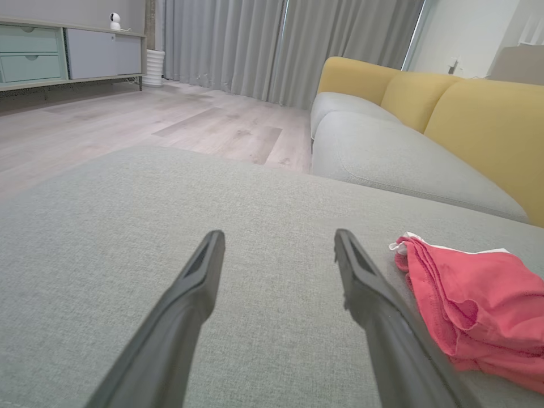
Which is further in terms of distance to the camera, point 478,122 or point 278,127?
point 278,127

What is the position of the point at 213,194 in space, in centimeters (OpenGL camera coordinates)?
(-8.0, 1.3, -38.6)

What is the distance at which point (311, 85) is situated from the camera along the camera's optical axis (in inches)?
141.25

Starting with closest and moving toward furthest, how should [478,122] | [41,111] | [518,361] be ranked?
[518,361]
[478,122]
[41,111]

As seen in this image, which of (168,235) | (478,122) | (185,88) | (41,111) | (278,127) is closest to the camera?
(168,235)

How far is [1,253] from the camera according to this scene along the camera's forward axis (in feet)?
0.811

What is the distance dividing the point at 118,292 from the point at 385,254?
0.280m

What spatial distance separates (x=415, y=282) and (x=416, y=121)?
1762 millimetres

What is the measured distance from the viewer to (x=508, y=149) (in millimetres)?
912

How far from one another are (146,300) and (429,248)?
28.7cm

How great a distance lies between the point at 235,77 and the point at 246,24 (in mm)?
616

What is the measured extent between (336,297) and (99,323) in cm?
20.1

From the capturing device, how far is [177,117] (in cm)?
214.9

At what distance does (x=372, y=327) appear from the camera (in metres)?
0.074

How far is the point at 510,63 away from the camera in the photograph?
144.8cm

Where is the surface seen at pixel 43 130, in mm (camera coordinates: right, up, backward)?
(-1207, 388, -1463)

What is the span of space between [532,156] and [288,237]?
3.041 feet

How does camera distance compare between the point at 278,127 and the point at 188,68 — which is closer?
the point at 278,127

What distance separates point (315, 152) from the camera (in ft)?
4.460

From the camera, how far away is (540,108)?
0.831m

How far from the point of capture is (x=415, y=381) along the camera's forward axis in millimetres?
52

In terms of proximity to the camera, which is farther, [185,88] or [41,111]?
[185,88]

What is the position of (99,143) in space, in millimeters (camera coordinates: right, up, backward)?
(-892, 315, -1449)
